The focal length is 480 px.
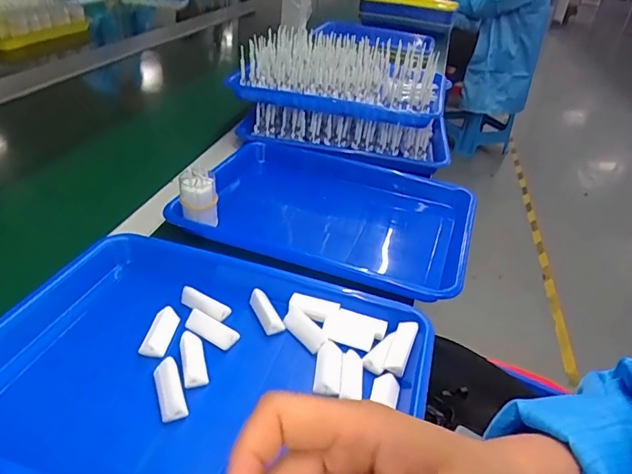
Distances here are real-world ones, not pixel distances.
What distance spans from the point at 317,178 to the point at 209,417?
0.43 meters

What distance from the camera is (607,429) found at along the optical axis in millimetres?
257

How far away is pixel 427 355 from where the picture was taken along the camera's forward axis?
413mm

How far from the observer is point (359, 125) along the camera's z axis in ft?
2.46

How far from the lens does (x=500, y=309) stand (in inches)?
73.82

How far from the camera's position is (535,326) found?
1893mm

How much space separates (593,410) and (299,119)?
1.992 feet

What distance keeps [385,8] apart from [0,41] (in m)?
1.29

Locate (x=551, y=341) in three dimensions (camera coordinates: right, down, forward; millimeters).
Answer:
(909, 403, 1871)

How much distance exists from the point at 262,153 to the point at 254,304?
0.34 m

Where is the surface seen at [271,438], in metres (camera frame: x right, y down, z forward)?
(-0.017, 0.077, 0.185)

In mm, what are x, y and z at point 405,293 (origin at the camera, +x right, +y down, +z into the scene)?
(88, 56, 479)

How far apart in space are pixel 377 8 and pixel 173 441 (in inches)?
72.10

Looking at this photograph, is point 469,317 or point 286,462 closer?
point 286,462

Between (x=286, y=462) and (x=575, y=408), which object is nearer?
(x=286, y=462)

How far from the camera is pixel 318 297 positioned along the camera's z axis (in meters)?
0.46

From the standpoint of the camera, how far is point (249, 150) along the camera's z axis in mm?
719

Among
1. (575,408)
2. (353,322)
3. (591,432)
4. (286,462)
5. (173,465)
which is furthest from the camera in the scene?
(353,322)

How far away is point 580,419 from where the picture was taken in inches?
10.23

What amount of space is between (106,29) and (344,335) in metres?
2.56

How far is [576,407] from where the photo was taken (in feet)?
0.91

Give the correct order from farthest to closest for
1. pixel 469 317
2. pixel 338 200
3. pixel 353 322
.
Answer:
pixel 469 317 > pixel 338 200 > pixel 353 322

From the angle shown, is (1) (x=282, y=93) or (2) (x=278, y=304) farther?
(1) (x=282, y=93)
